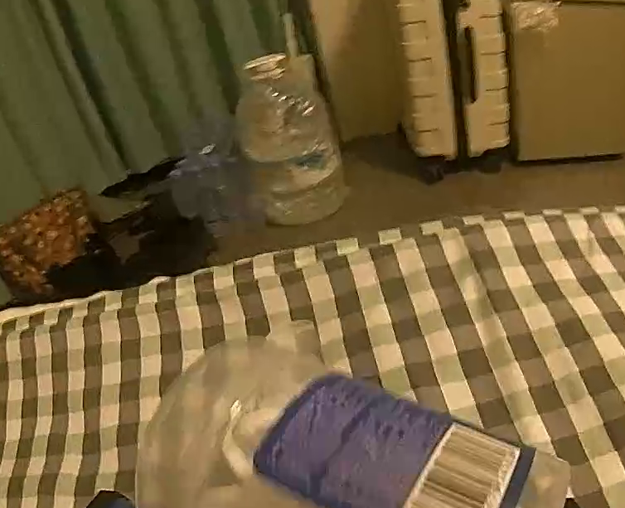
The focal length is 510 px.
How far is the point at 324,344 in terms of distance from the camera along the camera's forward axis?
0.219 m

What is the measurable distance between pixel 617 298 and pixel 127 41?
184.1 cm

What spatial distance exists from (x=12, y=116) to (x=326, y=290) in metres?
1.580

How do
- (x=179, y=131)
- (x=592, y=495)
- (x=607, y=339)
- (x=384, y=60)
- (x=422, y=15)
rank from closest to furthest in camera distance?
(x=592, y=495) → (x=607, y=339) → (x=422, y=15) → (x=384, y=60) → (x=179, y=131)

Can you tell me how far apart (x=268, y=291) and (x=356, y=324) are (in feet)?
0.186

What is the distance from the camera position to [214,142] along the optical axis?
1.503 meters

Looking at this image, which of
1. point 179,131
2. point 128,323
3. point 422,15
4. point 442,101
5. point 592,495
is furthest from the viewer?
point 179,131

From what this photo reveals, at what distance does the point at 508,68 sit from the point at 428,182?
41.0cm

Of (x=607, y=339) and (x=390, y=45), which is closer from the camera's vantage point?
(x=607, y=339)

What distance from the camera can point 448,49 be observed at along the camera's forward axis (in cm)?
123.3

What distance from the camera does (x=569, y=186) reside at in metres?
1.317

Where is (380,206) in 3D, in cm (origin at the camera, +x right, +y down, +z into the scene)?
(18.3, -13.2, 139.9)

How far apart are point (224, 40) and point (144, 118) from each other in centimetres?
43.1

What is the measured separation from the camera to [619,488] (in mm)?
133

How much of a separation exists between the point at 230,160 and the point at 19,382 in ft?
3.838

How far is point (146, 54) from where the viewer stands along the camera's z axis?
5.500ft

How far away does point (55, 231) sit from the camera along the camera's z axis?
4.670 ft

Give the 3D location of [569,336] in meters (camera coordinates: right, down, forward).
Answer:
(0.103, 0.030, 0.185)

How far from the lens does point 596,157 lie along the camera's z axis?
1.402m

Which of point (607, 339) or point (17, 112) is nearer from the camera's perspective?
point (607, 339)

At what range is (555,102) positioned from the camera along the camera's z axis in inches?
50.61

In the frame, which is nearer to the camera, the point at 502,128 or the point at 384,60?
the point at 502,128

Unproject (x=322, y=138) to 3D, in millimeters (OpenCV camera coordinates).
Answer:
(23, -304, 1323)
